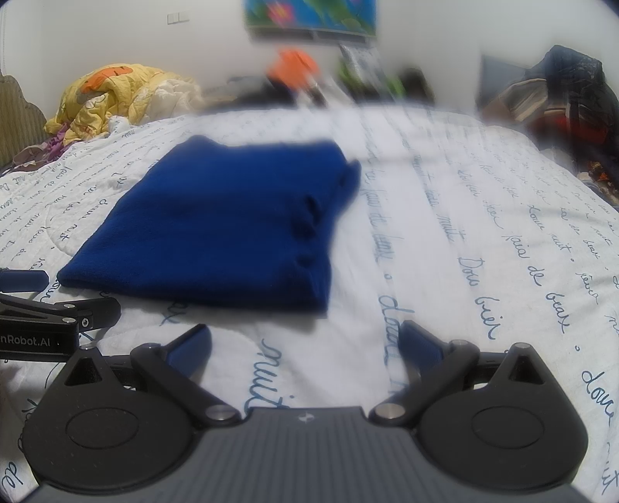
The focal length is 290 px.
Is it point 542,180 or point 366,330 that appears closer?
point 366,330

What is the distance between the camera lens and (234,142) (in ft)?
1.49

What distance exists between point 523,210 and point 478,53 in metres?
2.41

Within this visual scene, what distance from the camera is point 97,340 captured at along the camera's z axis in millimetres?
136

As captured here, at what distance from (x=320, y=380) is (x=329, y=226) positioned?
107 millimetres

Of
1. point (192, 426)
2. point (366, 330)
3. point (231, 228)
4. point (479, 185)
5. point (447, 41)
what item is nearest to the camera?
point (192, 426)

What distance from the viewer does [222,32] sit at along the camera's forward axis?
1623mm

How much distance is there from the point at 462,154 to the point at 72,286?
0.56m

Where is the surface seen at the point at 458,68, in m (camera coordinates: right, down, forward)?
(1.327, -1.690, 1.861)

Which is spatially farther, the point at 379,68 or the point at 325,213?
the point at 379,68

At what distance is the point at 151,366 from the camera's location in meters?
0.07

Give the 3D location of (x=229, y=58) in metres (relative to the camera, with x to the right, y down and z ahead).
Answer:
(-0.604, -1.572, 1.782)

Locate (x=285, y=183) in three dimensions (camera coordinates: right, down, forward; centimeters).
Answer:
(-1.8, -6.5, 23.5)

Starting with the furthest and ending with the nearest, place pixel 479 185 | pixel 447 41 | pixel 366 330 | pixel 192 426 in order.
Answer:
pixel 447 41 → pixel 479 185 → pixel 366 330 → pixel 192 426

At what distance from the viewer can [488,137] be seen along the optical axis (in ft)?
1.87

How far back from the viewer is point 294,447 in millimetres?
47

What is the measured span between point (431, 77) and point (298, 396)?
3.00 meters

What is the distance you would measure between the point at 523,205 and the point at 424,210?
0.15m

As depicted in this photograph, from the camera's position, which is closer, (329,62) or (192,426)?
(192,426)

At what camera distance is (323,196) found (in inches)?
8.51

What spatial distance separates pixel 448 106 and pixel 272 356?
282.1 centimetres

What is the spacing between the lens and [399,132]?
508 mm

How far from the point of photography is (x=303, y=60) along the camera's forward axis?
1367 mm
